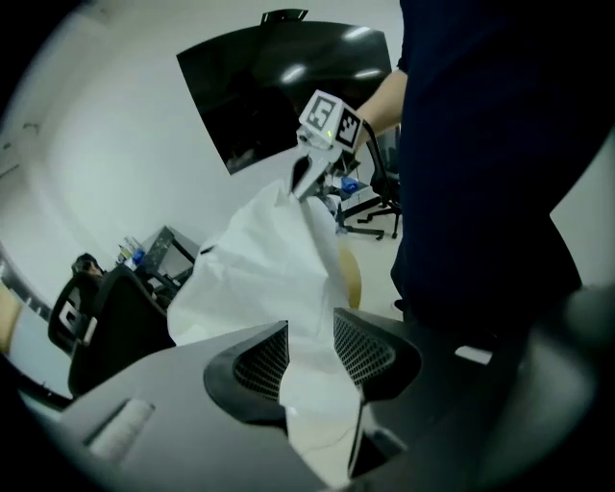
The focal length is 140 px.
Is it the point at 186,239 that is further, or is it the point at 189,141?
the point at 186,239

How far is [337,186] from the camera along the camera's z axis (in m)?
1.03

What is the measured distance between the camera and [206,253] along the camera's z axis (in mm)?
1093

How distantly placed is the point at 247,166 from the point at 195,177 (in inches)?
24.83

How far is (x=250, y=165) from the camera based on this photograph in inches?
27.40

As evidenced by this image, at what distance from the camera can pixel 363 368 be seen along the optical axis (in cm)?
6.5

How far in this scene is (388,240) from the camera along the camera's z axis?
1.32 metres

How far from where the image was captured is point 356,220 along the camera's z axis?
5.337 ft

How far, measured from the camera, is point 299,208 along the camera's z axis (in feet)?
0.87

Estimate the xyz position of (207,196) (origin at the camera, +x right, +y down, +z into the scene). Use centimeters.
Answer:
(-87.2, -38.1, 104.7)

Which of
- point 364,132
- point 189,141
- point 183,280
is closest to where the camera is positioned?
point 364,132

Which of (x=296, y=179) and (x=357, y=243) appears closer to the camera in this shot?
(x=296, y=179)

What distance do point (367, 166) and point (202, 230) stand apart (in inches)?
69.91

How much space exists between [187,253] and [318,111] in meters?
1.70

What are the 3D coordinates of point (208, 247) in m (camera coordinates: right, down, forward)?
(-0.914, 0.054, 1.142)

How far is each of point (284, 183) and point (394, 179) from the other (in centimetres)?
99.5

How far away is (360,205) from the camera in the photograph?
1.68 metres

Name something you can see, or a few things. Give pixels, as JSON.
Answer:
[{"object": "cloth", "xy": [259, 269]}]
